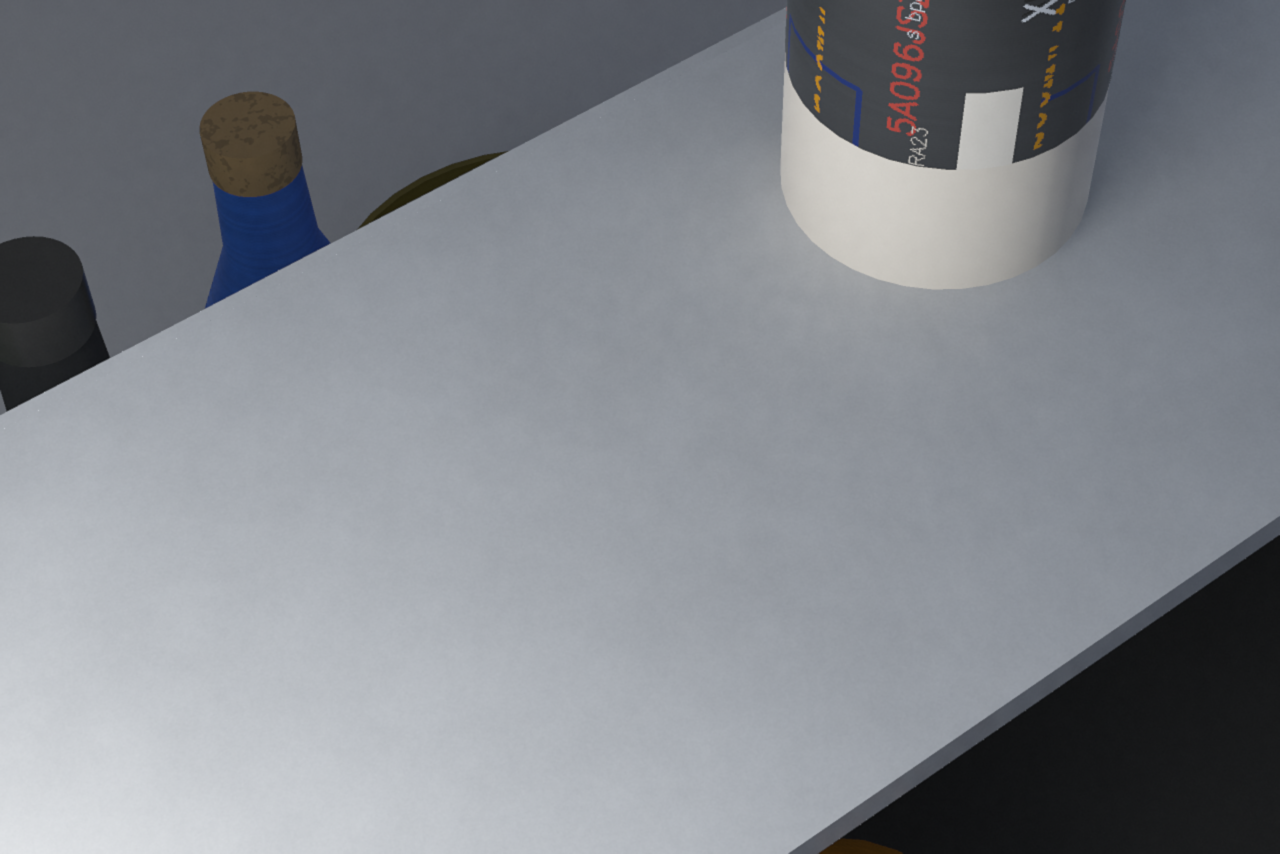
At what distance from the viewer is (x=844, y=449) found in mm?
520

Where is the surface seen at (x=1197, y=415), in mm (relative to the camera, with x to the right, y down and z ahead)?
(126, -3, 524)

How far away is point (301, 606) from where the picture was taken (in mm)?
496

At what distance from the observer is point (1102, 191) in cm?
56.8

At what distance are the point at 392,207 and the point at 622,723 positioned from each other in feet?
1.67

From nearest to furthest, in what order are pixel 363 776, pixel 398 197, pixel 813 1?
pixel 363 776 < pixel 813 1 < pixel 398 197

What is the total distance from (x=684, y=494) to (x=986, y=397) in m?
0.07

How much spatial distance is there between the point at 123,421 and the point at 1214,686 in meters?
0.28

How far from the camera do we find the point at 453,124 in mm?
1052

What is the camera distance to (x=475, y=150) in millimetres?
1042

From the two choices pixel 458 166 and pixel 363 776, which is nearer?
pixel 363 776

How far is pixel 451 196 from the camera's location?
22.49 inches

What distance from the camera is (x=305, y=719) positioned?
0.48 m

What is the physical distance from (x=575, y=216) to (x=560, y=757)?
0.15m

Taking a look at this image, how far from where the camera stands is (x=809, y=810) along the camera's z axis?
46.3cm

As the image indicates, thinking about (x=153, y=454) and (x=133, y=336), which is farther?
(x=133, y=336)

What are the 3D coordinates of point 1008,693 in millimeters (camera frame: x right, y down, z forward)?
(76, 55, 479)

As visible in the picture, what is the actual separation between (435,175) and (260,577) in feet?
1.57

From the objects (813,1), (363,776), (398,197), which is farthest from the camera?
(398,197)

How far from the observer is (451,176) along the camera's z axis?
37.95 inches

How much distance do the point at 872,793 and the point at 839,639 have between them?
37mm

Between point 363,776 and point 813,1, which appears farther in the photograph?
point 813,1

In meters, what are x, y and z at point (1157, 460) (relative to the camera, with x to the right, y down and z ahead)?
(0.115, 0.007, 0.516)
